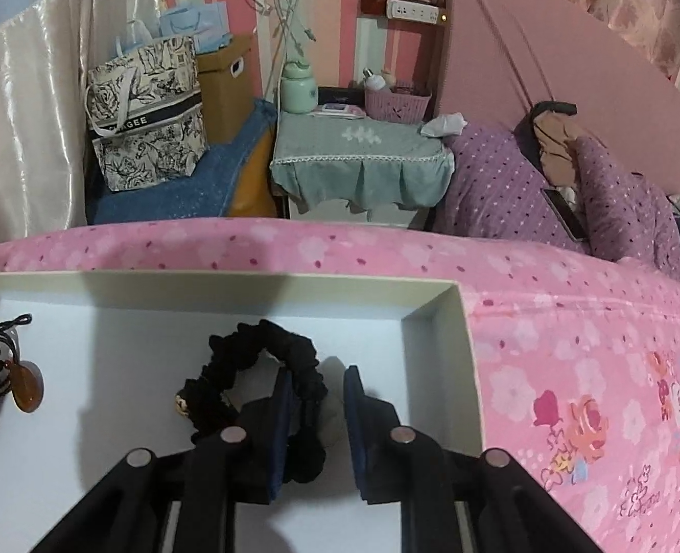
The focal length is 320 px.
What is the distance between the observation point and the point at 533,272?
16.6 cm

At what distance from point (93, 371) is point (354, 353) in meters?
0.135

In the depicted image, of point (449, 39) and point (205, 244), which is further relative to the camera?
point (449, 39)

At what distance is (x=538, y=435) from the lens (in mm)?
116

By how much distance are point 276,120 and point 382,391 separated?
37.75 inches

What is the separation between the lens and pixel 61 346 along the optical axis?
124mm

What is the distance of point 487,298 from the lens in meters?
0.154

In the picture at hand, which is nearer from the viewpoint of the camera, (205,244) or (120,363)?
(120,363)

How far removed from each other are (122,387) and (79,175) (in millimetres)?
514

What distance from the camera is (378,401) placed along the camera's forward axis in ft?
0.306

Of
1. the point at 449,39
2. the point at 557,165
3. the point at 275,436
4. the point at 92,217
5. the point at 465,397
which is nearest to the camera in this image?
the point at 275,436

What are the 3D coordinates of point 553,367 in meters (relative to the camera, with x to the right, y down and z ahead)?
(0.113, 0.046, 0.133)

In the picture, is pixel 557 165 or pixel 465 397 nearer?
pixel 465 397

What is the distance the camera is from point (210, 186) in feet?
2.052

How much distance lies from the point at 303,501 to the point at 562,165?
0.954 metres

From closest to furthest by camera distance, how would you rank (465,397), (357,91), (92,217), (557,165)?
(465,397) → (92,217) → (557,165) → (357,91)

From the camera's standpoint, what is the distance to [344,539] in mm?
94

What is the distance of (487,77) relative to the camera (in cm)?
69.5

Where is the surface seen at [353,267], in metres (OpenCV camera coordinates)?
(0.006, -0.005, 0.153)

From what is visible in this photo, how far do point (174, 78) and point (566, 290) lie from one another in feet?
2.260

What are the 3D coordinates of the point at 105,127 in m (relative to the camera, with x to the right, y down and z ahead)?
(-0.467, -0.315, 0.455)

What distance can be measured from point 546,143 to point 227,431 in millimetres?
1001

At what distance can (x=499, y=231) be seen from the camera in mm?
602
